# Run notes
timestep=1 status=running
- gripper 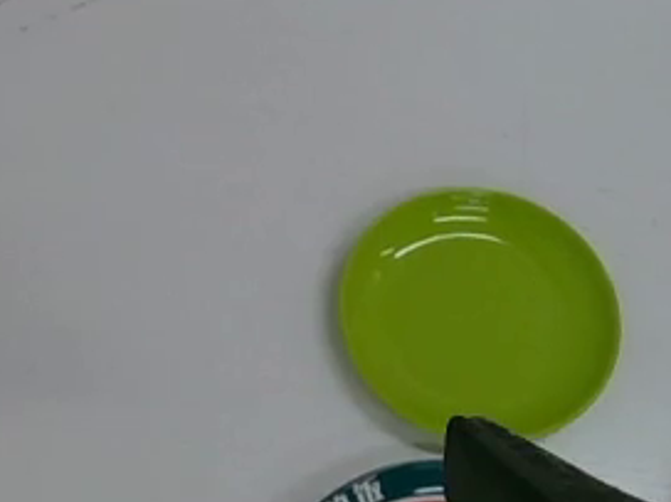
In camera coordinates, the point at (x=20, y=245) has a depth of 53.8 cm.
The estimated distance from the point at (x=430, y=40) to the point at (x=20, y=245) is 28.7 cm.
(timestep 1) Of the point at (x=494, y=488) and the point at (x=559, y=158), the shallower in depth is the point at (x=494, y=488).
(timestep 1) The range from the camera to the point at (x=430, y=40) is 63.6 cm.
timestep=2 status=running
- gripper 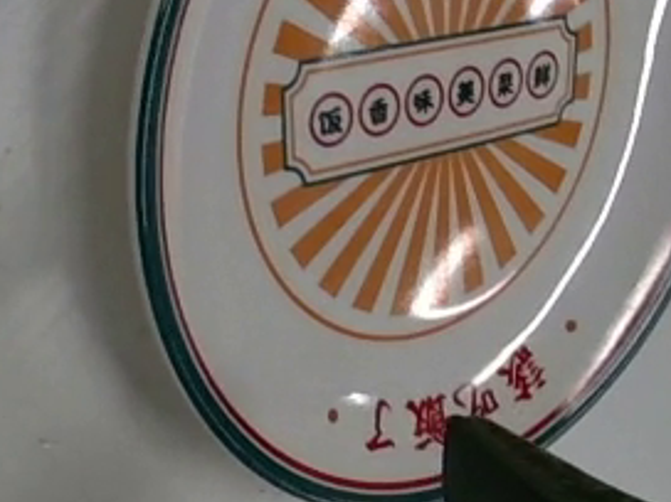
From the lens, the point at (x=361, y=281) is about 22.4 cm away.
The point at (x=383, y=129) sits 21.6 cm from the camera.
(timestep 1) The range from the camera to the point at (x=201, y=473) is 49.1 cm.
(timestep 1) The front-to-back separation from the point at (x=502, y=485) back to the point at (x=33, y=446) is 36.5 cm.
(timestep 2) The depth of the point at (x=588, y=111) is 25.8 cm.
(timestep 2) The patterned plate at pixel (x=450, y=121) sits 22.7 cm from the camera.
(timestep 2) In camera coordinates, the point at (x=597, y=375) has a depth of 27.8 cm.
